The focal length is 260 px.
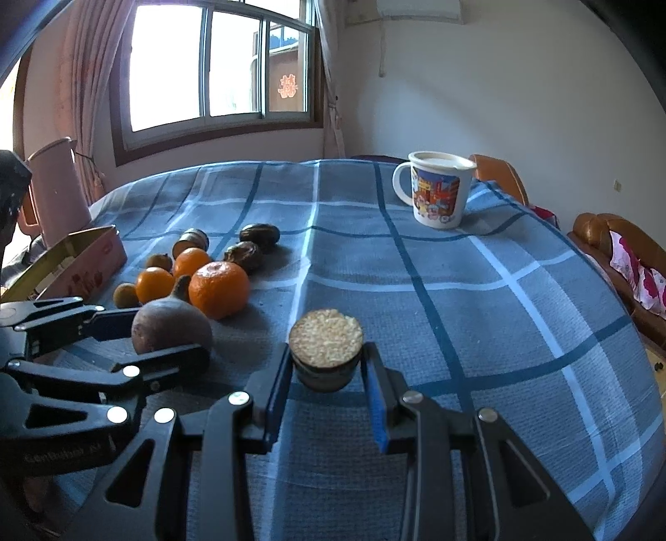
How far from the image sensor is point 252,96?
57.60 inches

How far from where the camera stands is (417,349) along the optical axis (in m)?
0.16

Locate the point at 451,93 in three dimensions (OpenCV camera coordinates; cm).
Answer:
(113.1, -171.1, 158.9)

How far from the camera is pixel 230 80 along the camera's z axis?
1241mm

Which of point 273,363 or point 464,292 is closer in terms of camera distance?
point 273,363

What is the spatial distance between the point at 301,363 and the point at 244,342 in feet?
0.24

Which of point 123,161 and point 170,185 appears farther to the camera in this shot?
point 123,161

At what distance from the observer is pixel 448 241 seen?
0.959 feet

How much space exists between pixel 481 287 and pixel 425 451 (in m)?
0.21

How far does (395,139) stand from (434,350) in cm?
254.6

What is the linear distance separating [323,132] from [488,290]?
2.47 meters

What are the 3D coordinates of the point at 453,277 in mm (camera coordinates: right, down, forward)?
(126, -7, 226)

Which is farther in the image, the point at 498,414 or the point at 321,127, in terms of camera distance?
the point at 321,127

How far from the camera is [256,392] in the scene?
0.271 feet

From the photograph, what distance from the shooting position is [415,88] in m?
1.73

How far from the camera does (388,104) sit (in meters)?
1.96

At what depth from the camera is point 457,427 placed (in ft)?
0.21

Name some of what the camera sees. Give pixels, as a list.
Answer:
- window (221, 67)
